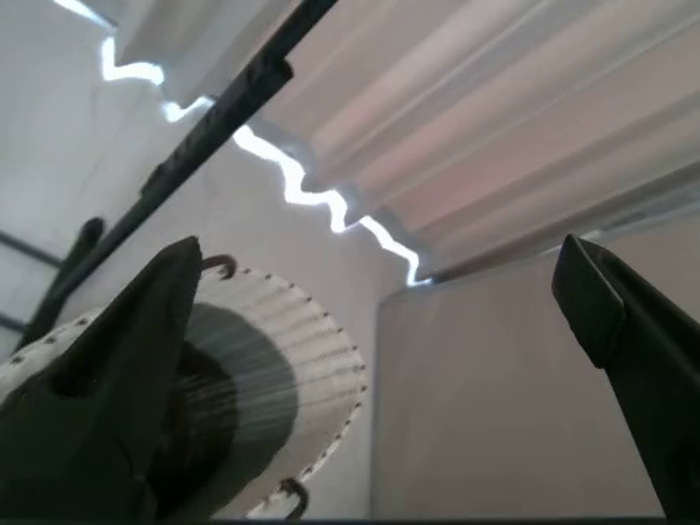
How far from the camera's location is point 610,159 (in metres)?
1.271

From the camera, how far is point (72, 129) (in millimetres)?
1045

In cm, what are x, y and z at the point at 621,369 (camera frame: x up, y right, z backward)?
(-3.4, 8.7, -15.2)

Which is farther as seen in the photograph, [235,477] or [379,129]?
[379,129]

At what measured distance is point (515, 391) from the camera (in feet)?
3.875

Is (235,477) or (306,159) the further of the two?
(306,159)

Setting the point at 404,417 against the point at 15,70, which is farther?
the point at 404,417

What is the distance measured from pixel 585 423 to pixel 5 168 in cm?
132.9

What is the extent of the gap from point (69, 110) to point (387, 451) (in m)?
1.179

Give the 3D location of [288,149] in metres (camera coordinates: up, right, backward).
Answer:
(0.347, -0.190, -1.447)

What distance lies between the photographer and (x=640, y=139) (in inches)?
47.66

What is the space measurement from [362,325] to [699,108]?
1050 millimetres

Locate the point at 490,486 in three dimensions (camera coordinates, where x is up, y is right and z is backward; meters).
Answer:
(-0.527, 0.331, -1.110)

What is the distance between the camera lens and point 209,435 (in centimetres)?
94.1

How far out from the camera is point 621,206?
1.332 meters

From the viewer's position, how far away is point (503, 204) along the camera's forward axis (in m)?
1.467

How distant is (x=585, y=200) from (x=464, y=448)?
786 mm

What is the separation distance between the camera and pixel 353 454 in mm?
1298

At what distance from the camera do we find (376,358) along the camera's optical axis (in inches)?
59.10

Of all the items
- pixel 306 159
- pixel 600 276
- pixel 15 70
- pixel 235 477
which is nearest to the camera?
pixel 600 276

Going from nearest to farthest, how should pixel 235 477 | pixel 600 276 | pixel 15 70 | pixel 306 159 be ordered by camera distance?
pixel 600 276 → pixel 235 477 → pixel 15 70 → pixel 306 159

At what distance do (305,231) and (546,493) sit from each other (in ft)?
3.084

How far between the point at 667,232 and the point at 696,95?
0.324 meters
